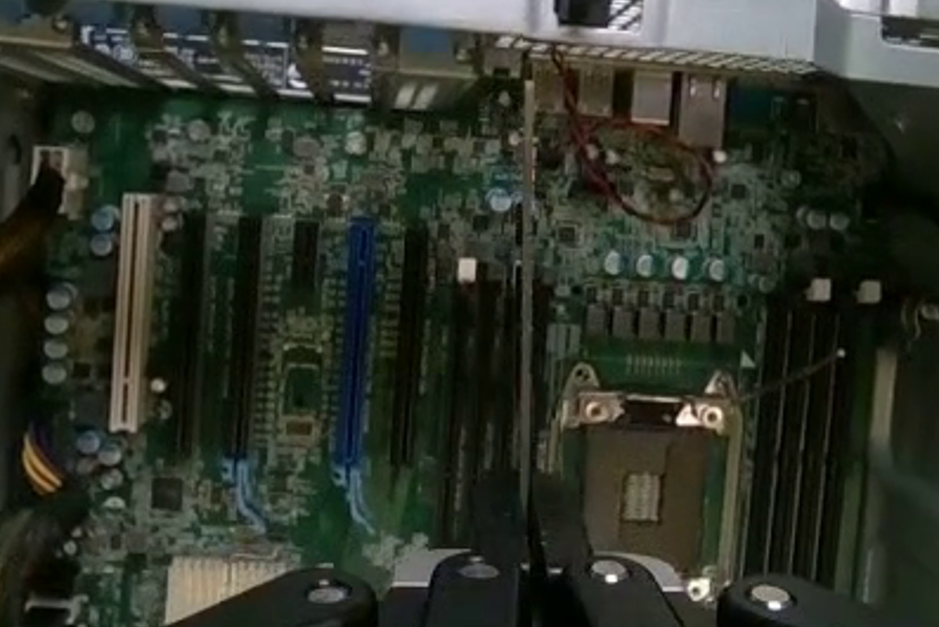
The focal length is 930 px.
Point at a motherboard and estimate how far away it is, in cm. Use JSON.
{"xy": [292, 294], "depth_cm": 35.4}
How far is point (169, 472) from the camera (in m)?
0.353
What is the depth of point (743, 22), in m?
0.209
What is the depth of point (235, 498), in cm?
35.4
